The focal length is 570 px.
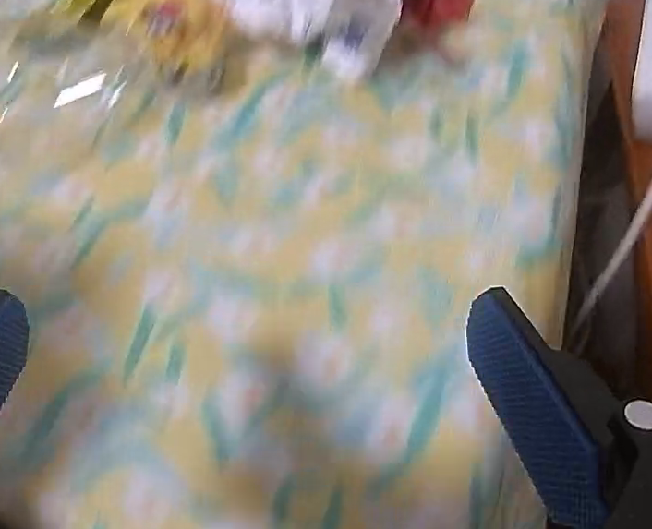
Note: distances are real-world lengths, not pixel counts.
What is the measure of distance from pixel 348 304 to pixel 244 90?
12.2 cm

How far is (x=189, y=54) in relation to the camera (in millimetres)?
238

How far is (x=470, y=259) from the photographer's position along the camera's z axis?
0.204 m

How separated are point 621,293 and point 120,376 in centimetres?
27.8

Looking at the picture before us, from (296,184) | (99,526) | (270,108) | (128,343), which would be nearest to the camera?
(99,526)

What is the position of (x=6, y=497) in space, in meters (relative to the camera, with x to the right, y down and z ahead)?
(-0.107, 0.089, 0.168)

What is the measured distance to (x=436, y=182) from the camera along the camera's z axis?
0.223 m

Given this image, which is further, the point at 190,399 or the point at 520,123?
the point at 520,123

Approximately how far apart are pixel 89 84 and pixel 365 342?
0.651 ft

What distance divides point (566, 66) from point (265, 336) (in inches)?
7.68

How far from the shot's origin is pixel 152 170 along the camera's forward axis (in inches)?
9.33

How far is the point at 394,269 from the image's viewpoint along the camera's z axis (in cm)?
20.5

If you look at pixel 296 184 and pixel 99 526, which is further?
pixel 296 184

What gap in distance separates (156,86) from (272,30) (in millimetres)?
66

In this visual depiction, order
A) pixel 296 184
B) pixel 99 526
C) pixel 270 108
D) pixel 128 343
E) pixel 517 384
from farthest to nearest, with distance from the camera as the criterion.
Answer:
pixel 270 108 → pixel 296 184 → pixel 128 343 → pixel 99 526 → pixel 517 384

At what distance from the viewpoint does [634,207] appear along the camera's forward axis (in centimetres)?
28.7

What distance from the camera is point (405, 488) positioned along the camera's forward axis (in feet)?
0.543

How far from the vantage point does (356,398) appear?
7.16 inches

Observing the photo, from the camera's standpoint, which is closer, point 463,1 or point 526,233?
point 526,233

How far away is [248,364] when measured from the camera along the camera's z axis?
0.624 feet

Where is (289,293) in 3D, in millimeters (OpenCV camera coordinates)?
(-13, 10, 203)

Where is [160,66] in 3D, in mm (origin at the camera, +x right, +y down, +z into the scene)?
(-74, -88, 236)

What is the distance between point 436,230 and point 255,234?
0.069 m
